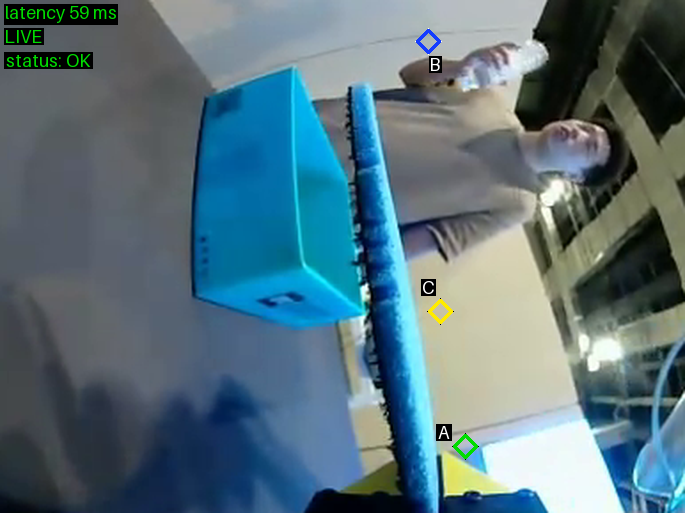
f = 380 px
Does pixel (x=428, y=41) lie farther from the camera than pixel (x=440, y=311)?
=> no
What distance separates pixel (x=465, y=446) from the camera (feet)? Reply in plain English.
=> Looks like 6 feet.
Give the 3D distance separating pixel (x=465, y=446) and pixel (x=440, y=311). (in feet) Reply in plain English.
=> I get 3 feet.
